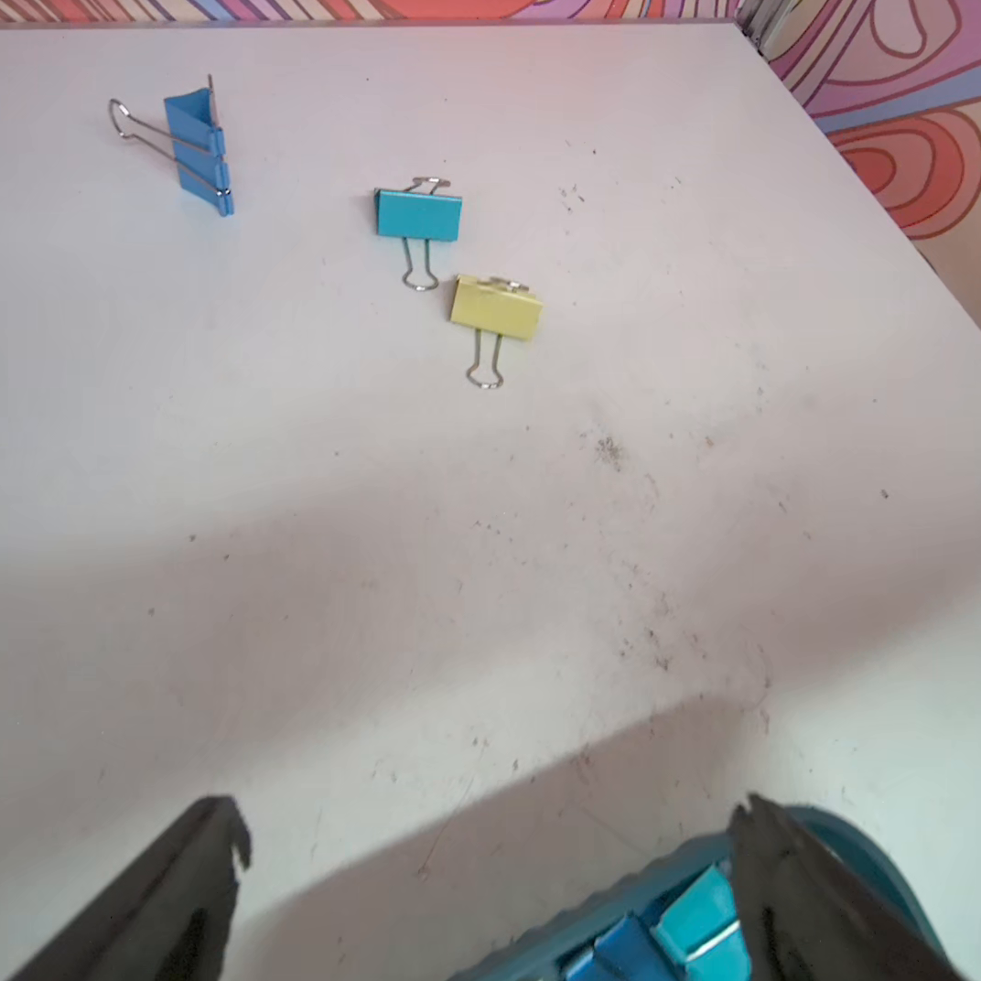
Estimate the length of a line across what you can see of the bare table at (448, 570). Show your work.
Physical size: about 57.0 cm
Endpoints: (446, 30), (451, 974)
Size in pixels = sqrt((451 - 446)^2 + (974 - 30)^2) = 944 px
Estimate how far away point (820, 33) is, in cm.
62.4
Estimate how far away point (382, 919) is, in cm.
23.6
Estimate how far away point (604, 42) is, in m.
0.544
